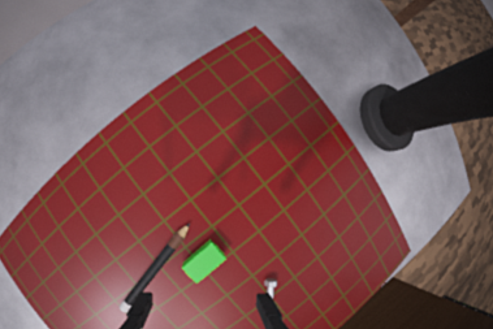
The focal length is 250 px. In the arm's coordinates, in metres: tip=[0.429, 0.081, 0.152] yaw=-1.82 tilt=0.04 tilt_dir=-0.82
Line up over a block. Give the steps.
Block: at (203, 262)
Spot straight below the gripper: (202, 261)
Offset right in the image: about 0.001 m
Offset up in the image: about -0.001 m
Image right, in the arm's axes = (cos(yaw), sin(yaw)) = (cos(-1.82), sin(-1.82)) = (-0.247, -0.969)
Image up, in the arm's axes = (-sin(yaw), cos(yaw)) = (0.969, -0.247)
Move = offset right * image right + offset up * image up = 0.001 * (-0.247, -0.969) + (-0.001) * (0.969, -0.247) = (-0.001, -0.001) m
Goal = tip + move = (0.429, 0.081) + (-0.001, -0.001) = (0.428, 0.080) m
Length of the move = sqrt((-0.001)^2 + (-0.001)^2) = 0.001 m
Lined up before moving (within 0.02 m)? 0.001 < 0.02, so yes
